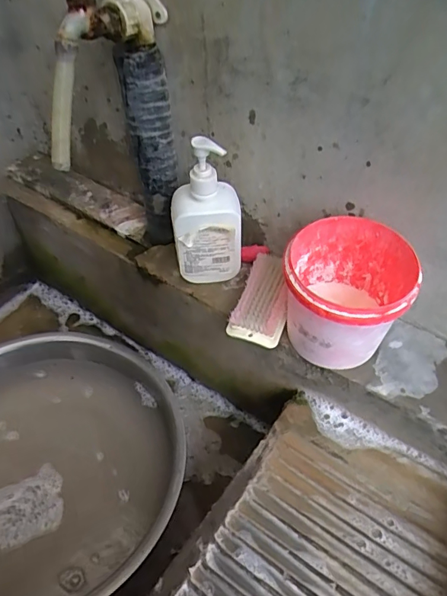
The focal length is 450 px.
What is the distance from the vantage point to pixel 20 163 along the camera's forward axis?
807 mm

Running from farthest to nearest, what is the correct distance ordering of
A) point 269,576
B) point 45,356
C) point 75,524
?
point 45,356, point 75,524, point 269,576

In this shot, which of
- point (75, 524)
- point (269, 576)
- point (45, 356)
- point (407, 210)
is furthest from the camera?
point (45, 356)

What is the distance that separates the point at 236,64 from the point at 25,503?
0.570 m

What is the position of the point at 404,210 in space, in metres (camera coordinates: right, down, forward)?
(0.189, -0.091, 0.475)

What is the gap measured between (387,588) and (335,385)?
20.2 centimetres

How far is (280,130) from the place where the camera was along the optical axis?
1.631 ft

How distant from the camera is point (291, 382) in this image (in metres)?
0.586

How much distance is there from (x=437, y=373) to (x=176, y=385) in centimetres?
40.2

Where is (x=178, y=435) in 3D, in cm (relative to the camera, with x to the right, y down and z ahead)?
(-5.8, 17.6, 58.3)

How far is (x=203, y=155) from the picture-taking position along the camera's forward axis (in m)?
0.480

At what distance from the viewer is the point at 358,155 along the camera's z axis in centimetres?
46.8

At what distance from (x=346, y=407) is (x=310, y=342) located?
0.115 metres

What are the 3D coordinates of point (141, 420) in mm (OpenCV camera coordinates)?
(-115, 172, 634)

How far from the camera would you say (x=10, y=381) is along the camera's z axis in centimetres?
67.4

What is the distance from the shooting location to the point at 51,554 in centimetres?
52.7

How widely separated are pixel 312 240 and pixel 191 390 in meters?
0.355

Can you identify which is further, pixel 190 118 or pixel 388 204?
pixel 190 118

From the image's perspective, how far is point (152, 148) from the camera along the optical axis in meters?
0.565

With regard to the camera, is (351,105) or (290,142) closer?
(351,105)

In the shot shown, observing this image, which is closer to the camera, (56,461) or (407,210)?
(407,210)

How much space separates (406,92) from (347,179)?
10.8cm

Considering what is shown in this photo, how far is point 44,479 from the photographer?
579 millimetres
